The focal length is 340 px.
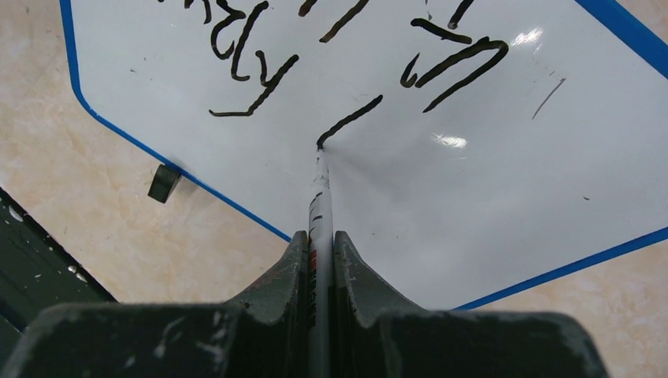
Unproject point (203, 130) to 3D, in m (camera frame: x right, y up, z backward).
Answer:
(-0.077, 0.036, -0.202)

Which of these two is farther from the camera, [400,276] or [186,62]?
[400,276]

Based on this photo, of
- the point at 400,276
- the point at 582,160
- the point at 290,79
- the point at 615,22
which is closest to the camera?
the point at 615,22

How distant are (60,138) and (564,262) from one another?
13.49 inches

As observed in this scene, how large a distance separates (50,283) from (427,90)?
1.000 feet

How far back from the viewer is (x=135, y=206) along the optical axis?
26.3 centimetres

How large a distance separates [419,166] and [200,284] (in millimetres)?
204

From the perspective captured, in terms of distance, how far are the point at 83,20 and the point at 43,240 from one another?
0.577 ft

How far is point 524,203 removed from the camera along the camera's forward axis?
157mm

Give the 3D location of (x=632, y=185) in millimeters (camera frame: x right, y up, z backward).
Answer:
(118, 2, -133)

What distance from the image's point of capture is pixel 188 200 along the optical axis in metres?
0.267

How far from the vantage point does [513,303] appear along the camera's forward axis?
0.308 metres

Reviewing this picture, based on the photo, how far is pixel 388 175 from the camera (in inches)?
6.90

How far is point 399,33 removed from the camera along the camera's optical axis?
12.6cm

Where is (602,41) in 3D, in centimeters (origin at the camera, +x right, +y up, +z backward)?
(8.4, 4.7, -10.6)

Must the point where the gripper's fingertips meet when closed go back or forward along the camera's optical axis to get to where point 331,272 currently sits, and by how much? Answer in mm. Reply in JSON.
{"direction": "back", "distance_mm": 48}

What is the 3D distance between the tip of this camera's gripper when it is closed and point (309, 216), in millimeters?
12

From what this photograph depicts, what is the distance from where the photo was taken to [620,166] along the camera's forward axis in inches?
5.11

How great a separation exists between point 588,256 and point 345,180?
5.00 inches

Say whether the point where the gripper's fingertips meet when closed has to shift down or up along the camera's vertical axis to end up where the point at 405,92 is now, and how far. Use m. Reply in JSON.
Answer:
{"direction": "up", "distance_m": 0.061}

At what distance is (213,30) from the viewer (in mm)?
153

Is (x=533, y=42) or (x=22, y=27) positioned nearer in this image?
(x=533, y=42)

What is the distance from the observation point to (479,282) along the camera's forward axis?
0.691ft

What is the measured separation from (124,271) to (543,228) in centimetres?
29.0

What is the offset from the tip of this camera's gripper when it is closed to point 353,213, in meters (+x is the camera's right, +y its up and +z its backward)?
(0.016, 0.007, -0.058)

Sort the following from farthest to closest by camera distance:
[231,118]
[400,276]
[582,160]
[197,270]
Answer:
1. [197,270]
2. [400,276]
3. [231,118]
4. [582,160]

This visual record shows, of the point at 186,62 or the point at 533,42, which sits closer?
the point at 533,42
